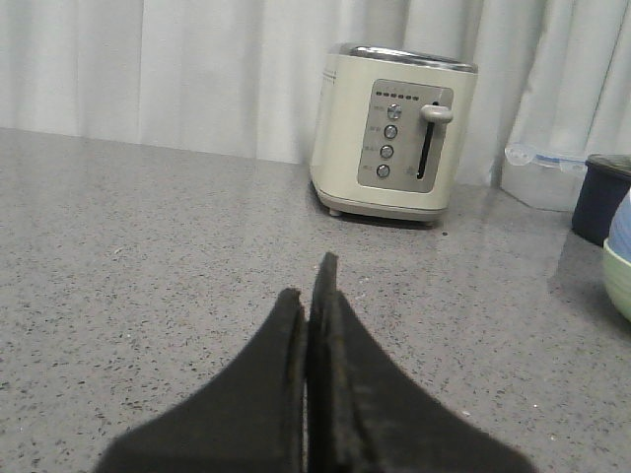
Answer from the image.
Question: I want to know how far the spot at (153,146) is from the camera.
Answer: 75.4 cm

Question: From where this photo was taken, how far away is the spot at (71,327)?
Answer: 28.3 cm

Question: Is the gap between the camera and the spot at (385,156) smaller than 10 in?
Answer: No

